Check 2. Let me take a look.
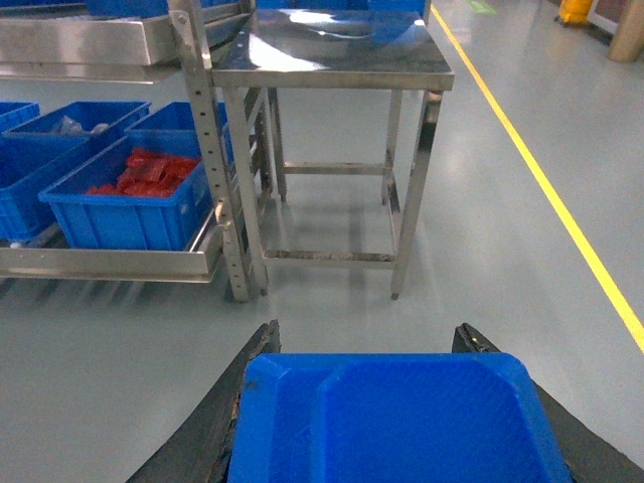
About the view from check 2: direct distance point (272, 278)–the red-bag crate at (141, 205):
0.61 m
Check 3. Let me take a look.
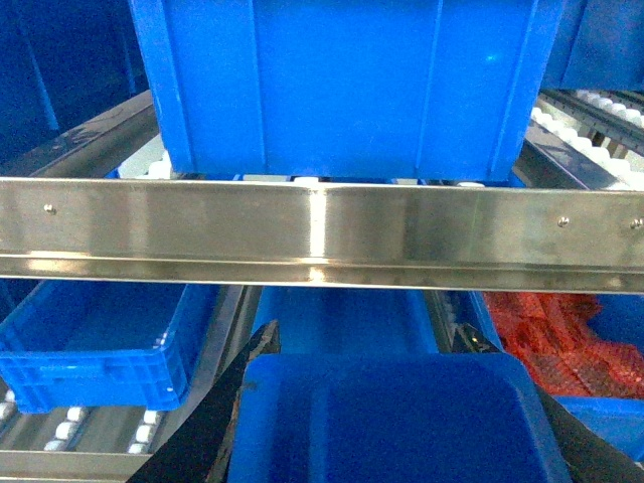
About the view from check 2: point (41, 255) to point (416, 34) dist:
1.19 m
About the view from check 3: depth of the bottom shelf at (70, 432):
0.73 m
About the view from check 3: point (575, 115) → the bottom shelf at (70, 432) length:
1.09 m
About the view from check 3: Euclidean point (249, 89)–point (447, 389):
0.31 m
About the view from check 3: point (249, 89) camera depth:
0.32 m
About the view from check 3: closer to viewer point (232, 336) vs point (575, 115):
Point (575, 115)
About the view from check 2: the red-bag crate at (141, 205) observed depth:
1.00 m
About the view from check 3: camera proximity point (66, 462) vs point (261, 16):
Point (261, 16)
